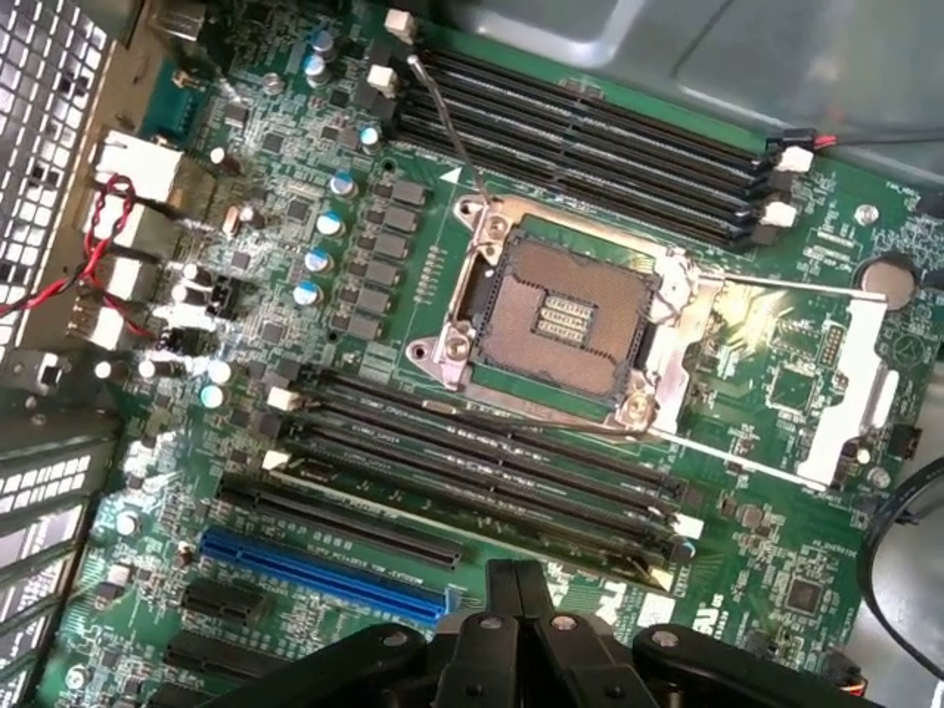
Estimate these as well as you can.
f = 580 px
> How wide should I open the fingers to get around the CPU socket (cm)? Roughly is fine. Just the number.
6
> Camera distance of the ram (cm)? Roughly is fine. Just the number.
20
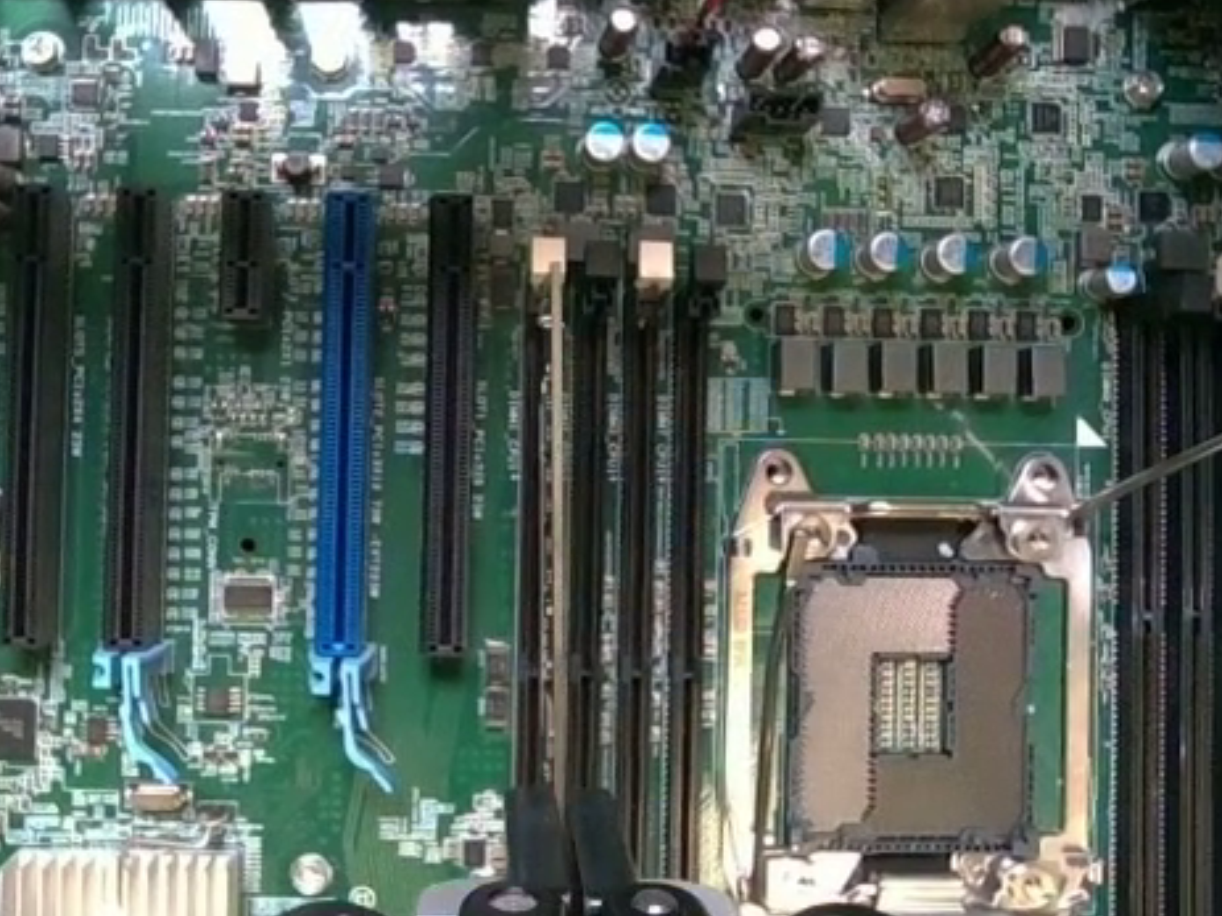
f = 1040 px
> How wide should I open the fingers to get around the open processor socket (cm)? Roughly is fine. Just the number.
8
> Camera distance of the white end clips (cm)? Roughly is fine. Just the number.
19
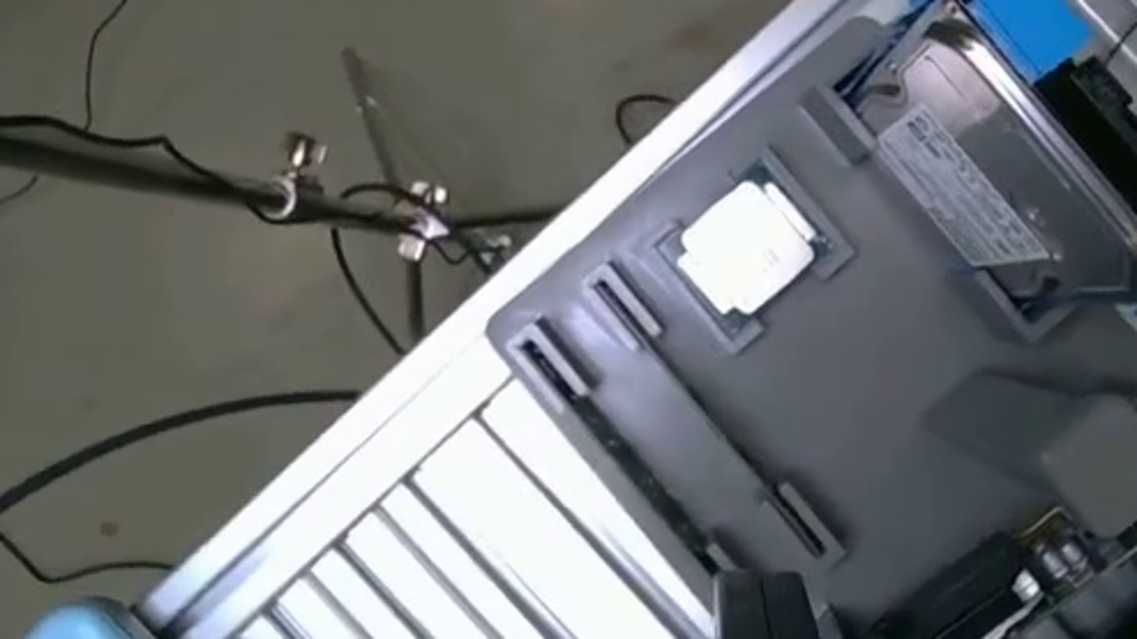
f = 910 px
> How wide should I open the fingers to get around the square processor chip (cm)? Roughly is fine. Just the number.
5
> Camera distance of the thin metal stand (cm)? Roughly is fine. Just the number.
40
